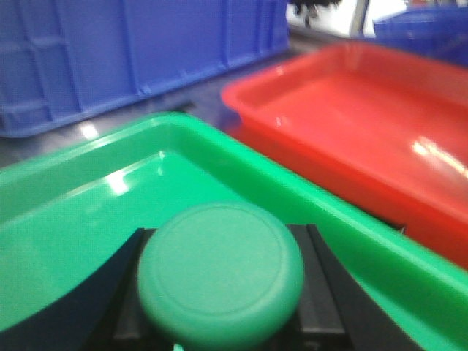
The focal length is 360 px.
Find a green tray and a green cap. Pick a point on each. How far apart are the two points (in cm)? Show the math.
Green tray: at (88, 213), depth ≈ 26.7 cm
Green cap: at (220, 275), depth ≈ 7.4 cm
Difference across the image ≈ 10.1 cm
Depth difference = 26.7 − 7.4 = 19.3 cm
Distance = √(difference across the image² + depth difference²) = √(10.1² + 19.3²) = 21.8 cm
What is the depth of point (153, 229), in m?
0.11
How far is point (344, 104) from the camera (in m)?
0.40
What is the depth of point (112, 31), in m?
0.36
